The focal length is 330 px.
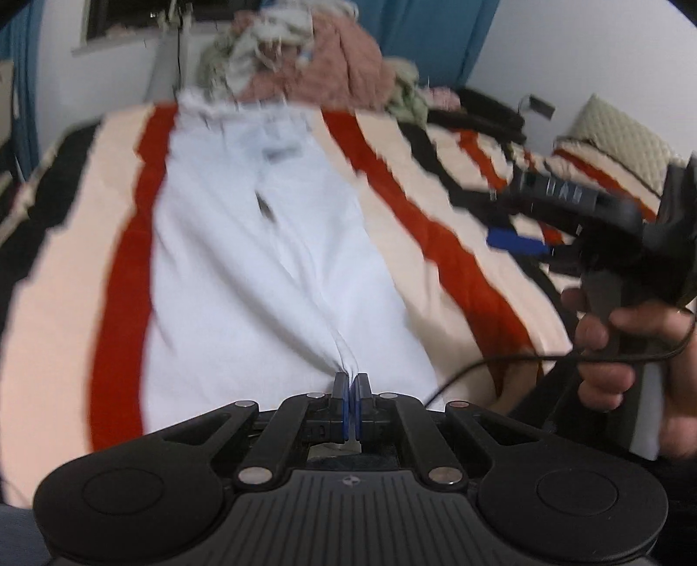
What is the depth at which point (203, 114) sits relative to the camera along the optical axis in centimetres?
48.0

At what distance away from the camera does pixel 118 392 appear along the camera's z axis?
19.7 cm

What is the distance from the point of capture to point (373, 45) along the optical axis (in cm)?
110.9

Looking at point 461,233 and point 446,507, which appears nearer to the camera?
point 446,507

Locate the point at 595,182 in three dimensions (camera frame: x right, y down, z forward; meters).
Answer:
(0.975, -0.483, 0.958)

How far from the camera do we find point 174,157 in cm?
41.6

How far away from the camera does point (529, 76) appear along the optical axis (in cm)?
136.9

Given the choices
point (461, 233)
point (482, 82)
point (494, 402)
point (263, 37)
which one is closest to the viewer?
point (494, 402)

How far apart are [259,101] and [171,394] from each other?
4.114ft

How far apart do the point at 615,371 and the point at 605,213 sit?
0.101 meters

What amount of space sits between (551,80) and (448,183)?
1.494 meters

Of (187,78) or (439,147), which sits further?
(187,78)

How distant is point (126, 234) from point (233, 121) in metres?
0.308

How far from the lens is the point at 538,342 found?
35.9 cm

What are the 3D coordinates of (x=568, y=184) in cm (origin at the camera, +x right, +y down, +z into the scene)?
(13.5, -7.4, 16.0)

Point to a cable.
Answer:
[522, 357]

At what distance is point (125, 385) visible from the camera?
0.202 m

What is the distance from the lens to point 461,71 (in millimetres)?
1746
